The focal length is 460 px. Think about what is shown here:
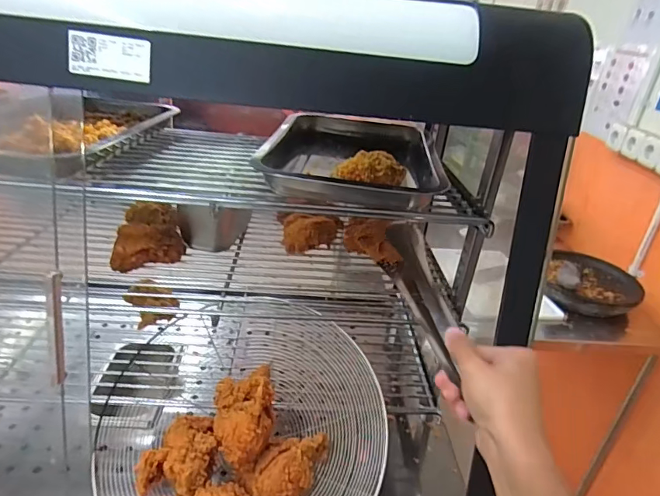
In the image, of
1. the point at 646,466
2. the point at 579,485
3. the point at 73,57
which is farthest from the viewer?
the point at 579,485

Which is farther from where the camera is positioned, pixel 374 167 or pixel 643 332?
pixel 643 332

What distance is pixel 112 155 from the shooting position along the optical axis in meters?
0.536

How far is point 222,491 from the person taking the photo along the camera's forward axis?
16.94 inches

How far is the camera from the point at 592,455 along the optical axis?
4.661 feet

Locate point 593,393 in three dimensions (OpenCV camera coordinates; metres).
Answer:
(0.813, 0.449, 1.412)

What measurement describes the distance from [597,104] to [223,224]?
5.350ft

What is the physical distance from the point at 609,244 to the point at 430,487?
120.6 centimetres

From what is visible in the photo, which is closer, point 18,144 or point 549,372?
point 18,144

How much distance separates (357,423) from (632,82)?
62.59 inches

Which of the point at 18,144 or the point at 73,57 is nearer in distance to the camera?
the point at 73,57

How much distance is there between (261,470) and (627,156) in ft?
4.794

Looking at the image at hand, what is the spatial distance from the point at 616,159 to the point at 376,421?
1.481 metres

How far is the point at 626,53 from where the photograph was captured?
155.7 centimetres

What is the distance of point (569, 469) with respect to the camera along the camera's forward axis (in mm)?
1469

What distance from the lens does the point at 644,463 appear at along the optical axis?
1293 millimetres

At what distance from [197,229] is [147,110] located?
8.49 inches

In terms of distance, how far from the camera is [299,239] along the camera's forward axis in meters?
0.593

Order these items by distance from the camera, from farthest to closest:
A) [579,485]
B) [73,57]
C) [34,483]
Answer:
1. [579,485]
2. [34,483]
3. [73,57]

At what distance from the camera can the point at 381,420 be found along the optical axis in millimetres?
464

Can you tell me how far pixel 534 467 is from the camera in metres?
0.301

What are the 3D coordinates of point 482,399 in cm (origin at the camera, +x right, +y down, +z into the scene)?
(11.1, 11.0, 33.4)

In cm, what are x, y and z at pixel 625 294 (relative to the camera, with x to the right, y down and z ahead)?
(80.1, 12.5, 124.0)
